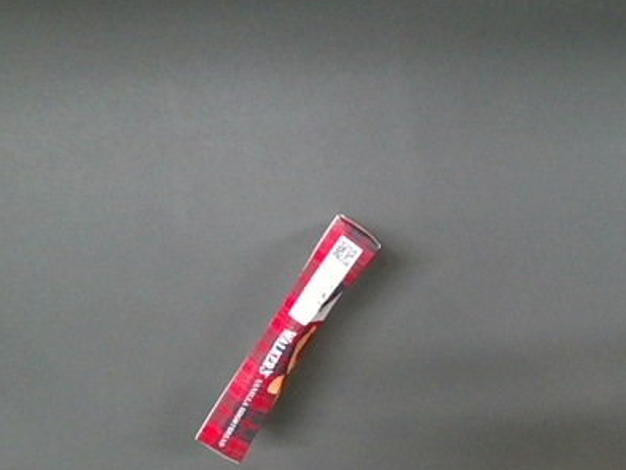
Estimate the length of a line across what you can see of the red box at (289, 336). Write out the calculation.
Real size ≈ 21.7 cm
Opposite edges: (214, 452), (361, 226)
Apparent size = √((361 − 214)² + (452 − 226)²) = 270 px
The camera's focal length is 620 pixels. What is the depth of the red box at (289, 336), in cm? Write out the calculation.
Distance from the camera = focal length × real size ÷ apparent size = 620 × 21.7 ÷ 270 = 49.8 cm
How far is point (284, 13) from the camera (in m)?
0.517
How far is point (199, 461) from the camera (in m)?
0.585
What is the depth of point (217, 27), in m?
0.519
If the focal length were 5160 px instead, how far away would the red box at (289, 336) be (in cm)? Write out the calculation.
Distance from the camera = focal length × real size ÷ apparent size = 5160 × 21.7 ÷ 270 = 414.7 cm
